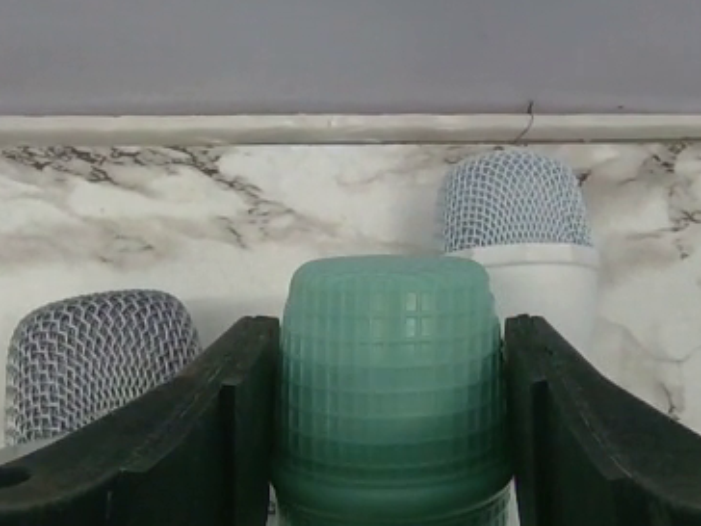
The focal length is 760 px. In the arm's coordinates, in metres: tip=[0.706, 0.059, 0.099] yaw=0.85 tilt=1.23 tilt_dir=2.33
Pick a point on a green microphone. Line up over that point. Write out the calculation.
Green microphone: pixel (389, 461)
Going straight down, the gripper lands at: (395, 335)
Gap right in the picture: about -0.007 m
Gap up in the picture: about -0.026 m
Picture right, in the arm's axes = (cos(yaw), sin(yaw)) = (cos(0.85), sin(0.85)) = (0.660, 0.751)
Picture up, in the arm's axes = (-sin(yaw), cos(yaw)) = (-0.751, 0.660)
Move = gap right * picture right + gap up * picture up = -0.007 * (0.660, 0.751) + (-0.026) * (-0.751, 0.660) = (0.015, -0.022) m
Target = tip + move = (0.706, 0.059) + (0.015, -0.022) = (0.721, 0.037) m
Distance to move = sqrt(0.015^2 + (-0.022)^2) = 0.027 m
Lined up already (within 0.02 m)? 0.027 >= 0.02, so no
